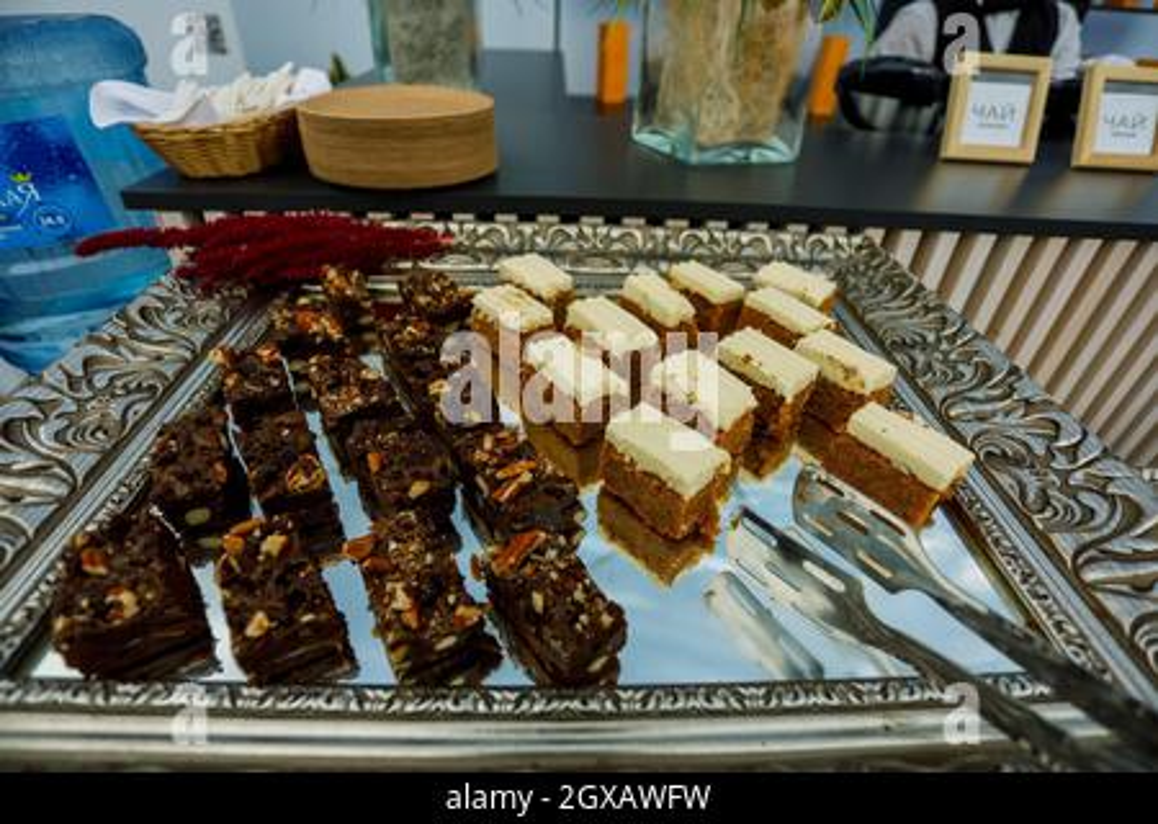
The serving fork at [858, 621] is at a depth of 27.8 centimetres.
The z-distance from the camera to the chocolate brownie slice at [129, 603] is 24.6 centimetres.
